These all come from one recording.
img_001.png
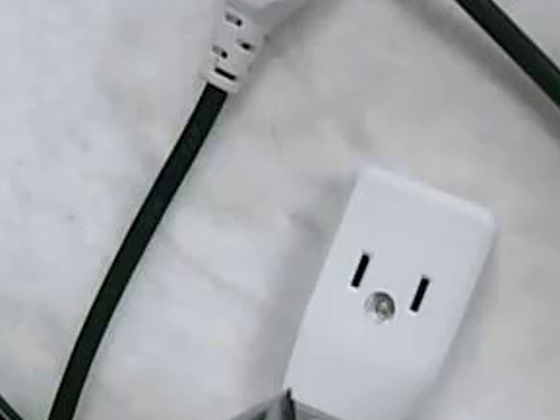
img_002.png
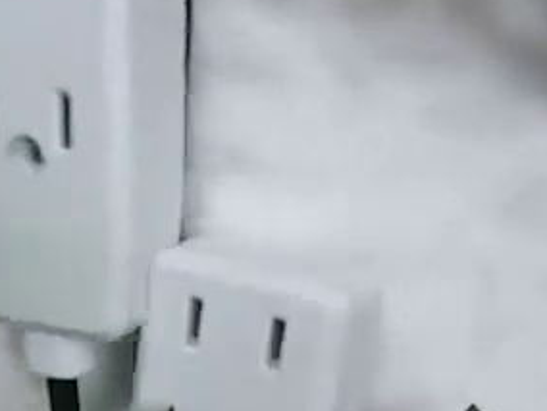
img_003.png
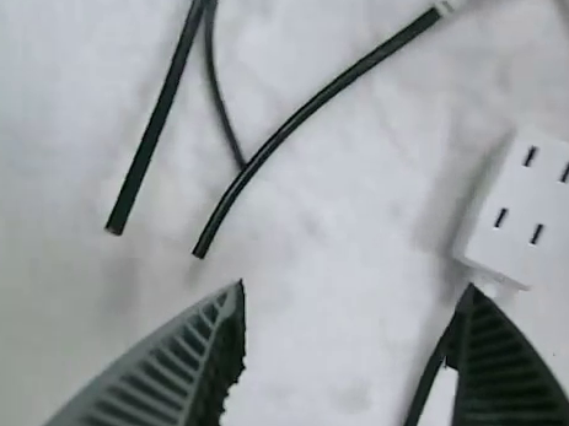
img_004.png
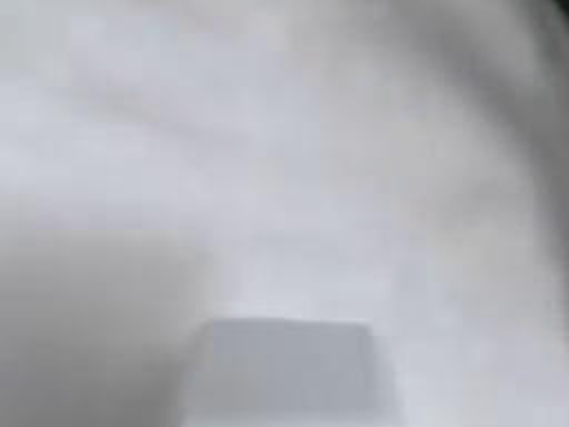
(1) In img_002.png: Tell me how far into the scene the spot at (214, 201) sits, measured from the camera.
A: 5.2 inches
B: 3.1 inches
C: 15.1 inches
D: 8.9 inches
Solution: A
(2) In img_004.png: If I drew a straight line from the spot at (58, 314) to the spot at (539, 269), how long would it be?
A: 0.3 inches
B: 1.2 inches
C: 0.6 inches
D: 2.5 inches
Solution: D
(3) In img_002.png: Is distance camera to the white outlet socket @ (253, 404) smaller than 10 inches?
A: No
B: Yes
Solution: B
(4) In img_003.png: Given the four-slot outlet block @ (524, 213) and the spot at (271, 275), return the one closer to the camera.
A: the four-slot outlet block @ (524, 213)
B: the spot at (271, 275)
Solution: A
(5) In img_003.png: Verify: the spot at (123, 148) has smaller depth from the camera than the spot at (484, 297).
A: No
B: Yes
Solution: A
